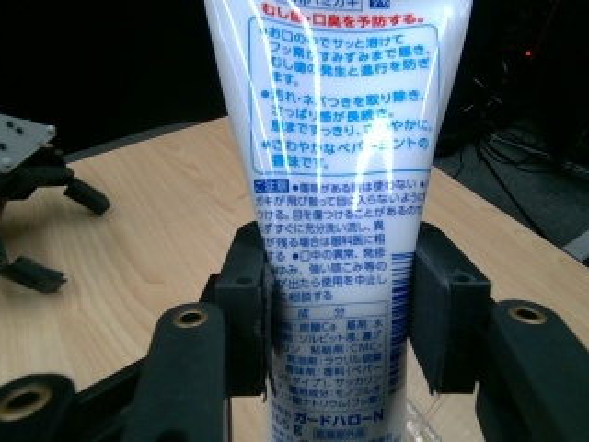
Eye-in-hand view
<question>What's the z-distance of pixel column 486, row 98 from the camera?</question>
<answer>~156.6 cm</answer>
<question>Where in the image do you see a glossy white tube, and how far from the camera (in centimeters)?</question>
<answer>column 337, row 166, 7.8 cm</answer>
